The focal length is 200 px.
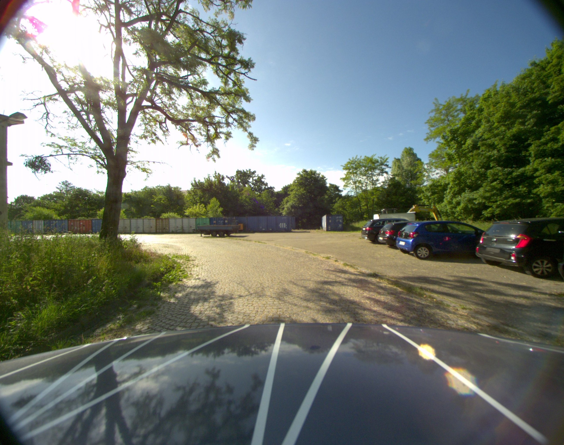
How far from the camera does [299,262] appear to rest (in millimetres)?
8403

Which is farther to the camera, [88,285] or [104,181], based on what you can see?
[104,181]

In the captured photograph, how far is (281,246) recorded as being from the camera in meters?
13.4

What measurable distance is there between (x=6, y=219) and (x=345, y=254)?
47.3 feet

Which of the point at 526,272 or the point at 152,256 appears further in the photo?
the point at 152,256

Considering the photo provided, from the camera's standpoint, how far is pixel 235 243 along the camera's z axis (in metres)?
16.4

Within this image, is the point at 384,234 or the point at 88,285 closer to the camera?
the point at 88,285

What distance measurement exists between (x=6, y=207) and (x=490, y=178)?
30.5 metres

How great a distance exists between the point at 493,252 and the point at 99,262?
34.6 ft

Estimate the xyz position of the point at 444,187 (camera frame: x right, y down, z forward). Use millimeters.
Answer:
(21451, -4970, 26369)

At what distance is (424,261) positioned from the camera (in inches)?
293

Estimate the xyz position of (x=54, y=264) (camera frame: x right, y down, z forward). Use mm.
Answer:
(-4420, 773, 3832)

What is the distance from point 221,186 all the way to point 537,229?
173 feet

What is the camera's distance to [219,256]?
10.0 metres

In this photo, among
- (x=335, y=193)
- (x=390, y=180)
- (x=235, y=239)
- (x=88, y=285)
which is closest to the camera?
(x=88, y=285)

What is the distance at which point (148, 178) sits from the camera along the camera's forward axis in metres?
9.56

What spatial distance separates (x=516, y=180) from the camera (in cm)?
1751

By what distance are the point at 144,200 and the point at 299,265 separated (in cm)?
6471

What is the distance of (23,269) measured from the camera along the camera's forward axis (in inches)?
141

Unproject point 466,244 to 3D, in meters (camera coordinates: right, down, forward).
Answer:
(6.60, 0.72, 7.13)

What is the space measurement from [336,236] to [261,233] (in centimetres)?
1162

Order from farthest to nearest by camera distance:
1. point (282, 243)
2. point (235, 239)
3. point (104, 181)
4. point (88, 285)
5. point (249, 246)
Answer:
1. point (235, 239)
2. point (282, 243)
3. point (249, 246)
4. point (104, 181)
5. point (88, 285)

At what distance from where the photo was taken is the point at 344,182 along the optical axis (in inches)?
1717
